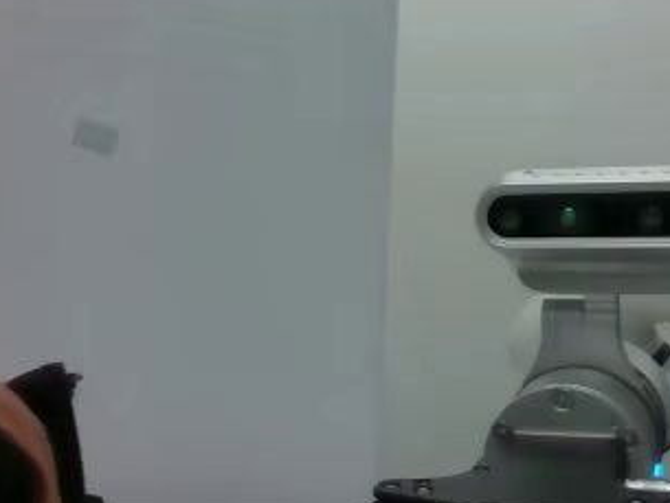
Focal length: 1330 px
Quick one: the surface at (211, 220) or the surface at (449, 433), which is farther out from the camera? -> the surface at (449, 433)
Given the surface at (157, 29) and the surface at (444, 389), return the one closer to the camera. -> the surface at (157, 29)
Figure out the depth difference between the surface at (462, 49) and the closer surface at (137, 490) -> roughly 3.3 ft
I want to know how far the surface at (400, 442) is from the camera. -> roughly 6.1 ft
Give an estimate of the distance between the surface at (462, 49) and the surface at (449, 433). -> roughly 1.7 ft
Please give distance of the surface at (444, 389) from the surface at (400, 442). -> roughly 0.3 ft
